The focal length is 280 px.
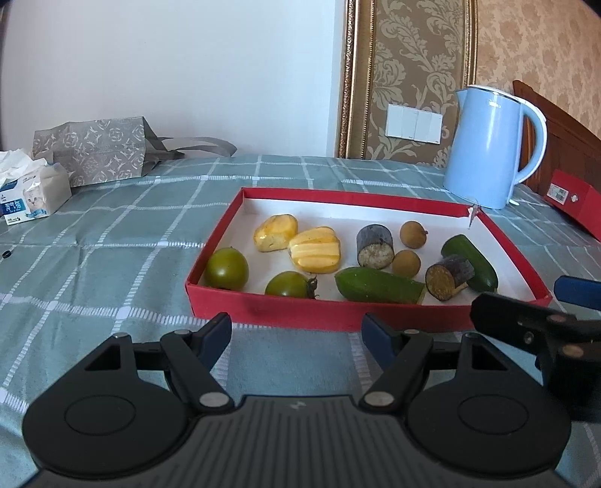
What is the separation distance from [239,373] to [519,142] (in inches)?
23.38

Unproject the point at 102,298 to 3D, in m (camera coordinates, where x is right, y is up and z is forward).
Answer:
(-0.170, -0.043, 0.201)

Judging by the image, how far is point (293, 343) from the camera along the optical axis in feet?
0.608

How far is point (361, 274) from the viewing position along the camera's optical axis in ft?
0.677

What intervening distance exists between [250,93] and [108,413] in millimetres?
776

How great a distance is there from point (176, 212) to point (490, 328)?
14.19 inches

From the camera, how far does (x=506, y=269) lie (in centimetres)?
24.7

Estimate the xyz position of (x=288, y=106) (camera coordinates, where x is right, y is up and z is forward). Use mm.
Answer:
(-22, 391, 694)

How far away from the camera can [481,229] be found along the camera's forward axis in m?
0.310

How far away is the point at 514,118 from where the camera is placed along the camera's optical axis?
1.192 ft

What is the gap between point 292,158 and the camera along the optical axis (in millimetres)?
595

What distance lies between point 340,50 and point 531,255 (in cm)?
60.4

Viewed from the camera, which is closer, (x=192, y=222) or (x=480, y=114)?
(x=192, y=222)

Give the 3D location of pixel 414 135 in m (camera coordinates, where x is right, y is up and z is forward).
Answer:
(0.323, 0.312, 0.676)

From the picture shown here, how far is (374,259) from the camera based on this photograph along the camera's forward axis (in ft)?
0.808

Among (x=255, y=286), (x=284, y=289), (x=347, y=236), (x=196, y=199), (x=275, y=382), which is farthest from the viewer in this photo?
(x=196, y=199)

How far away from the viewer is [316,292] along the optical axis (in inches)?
8.95

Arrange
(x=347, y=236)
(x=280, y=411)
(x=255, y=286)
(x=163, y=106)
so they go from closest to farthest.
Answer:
(x=280, y=411) → (x=255, y=286) → (x=347, y=236) → (x=163, y=106)

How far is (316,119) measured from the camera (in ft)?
2.357

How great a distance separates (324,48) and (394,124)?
282mm

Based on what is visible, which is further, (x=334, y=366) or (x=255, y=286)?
(x=255, y=286)

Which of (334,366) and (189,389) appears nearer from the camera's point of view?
(189,389)

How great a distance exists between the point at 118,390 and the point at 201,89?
30.88 inches
